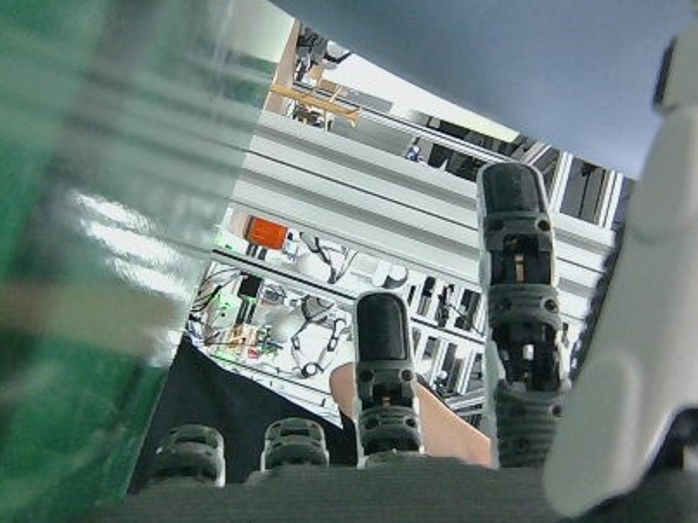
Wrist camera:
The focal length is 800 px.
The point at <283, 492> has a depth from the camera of 4.3 inches.
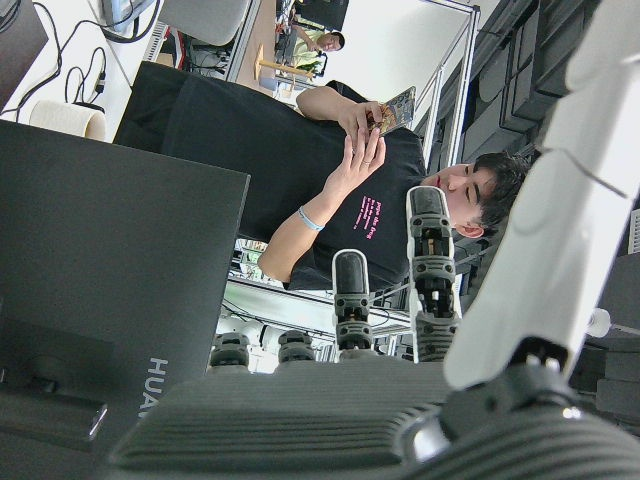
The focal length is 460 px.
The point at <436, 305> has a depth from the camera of 7.6 inches.
